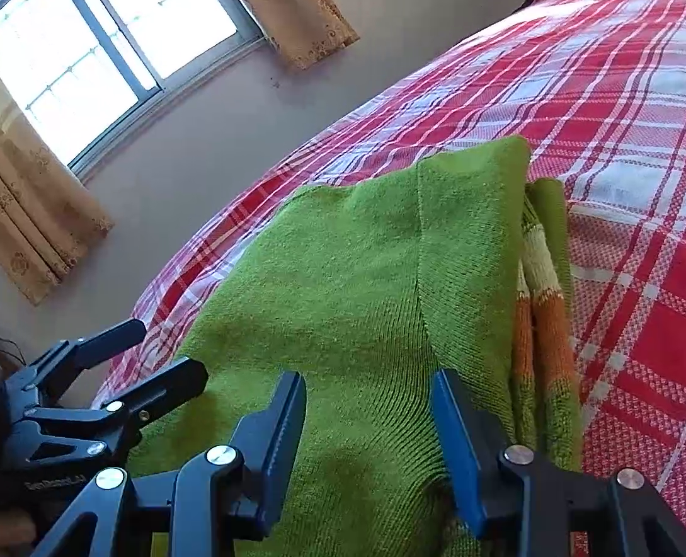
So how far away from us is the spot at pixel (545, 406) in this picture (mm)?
113mm
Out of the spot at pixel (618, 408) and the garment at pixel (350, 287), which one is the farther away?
The garment at pixel (350, 287)
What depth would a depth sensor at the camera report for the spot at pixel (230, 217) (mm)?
519mm
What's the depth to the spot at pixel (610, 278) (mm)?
146mm
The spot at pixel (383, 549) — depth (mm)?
98mm
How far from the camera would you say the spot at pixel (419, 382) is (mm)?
135mm
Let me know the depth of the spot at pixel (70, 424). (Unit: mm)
151mm
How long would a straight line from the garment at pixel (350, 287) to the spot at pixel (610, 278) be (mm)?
126mm
